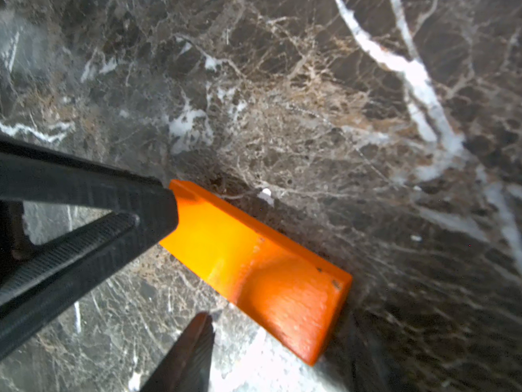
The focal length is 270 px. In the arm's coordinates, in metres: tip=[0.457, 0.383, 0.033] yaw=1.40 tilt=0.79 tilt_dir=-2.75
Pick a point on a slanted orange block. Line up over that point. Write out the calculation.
Slanted orange block: pixel (274, 278)
Going straight down, the gripper lands at: (276, 323)
Offset right in the picture ≈ 0.000 m
Offset up in the picture ≈ 0.014 m
Picture right, in the arm's axes = (cos(yaw), sin(yaw)) = (cos(1.40), sin(1.40)) = (0.170, 0.985)
Picture up, in the arm's axes = (-sin(yaw), cos(yaw)) = (-0.985, 0.170)
Move = offset right × picture right + offset up × picture up = 0.000 × (0.170, 0.985) + 0.014 × (-0.985, 0.170) = (-0.014, 0.002) m
Target = tip + move = (0.457, 0.383) + (-0.014, 0.002) = (0.443, 0.385) m
Distance to move = √((-0.014)² + 0.002²) = 0.014 m
Lined up to begin with (within 0.02 m)? 0.014 < 0.02, so yes
